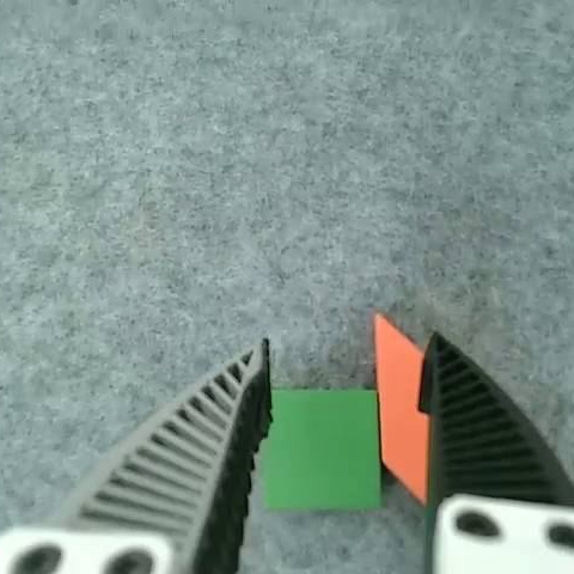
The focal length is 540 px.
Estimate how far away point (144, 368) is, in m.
0.18
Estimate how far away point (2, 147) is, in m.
0.20
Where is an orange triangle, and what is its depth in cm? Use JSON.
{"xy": [404, 427], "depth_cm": 16.7}
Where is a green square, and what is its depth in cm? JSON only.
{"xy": [322, 445], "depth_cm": 16.5}
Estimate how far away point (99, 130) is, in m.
0.21
